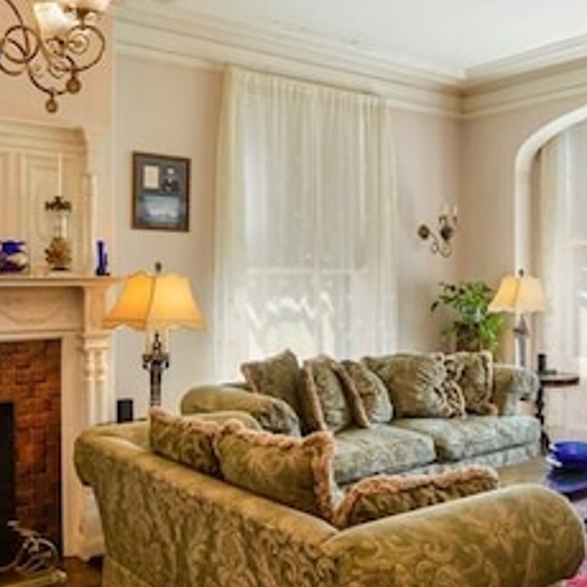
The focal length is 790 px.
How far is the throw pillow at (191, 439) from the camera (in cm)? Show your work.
Opposite edges: (148, 423), (247, 423)
Actual span ≈ 35.7 cm
Apparent span = 247 - 148 = 99 px
Distance from the camera = focal length * actual span / apparent span = 790 * 35.7 / 99 = 284.9 cm
